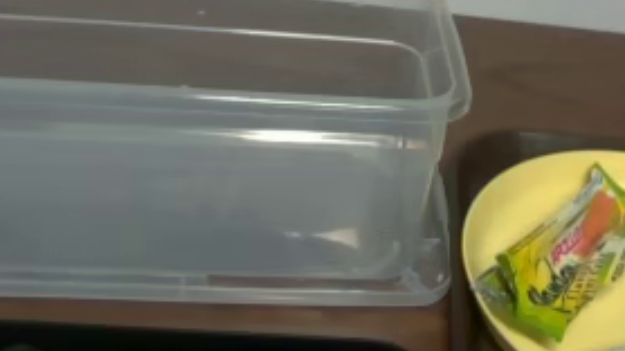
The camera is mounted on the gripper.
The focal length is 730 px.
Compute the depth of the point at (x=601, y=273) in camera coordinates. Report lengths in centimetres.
31.9 cm

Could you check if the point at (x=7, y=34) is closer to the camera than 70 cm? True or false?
True

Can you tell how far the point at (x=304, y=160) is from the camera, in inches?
11.7 in

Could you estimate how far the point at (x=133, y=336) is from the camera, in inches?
10.5 in

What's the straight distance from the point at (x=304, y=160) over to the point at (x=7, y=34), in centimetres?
21.4 cm

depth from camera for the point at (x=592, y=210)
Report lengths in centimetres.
35.8 cm

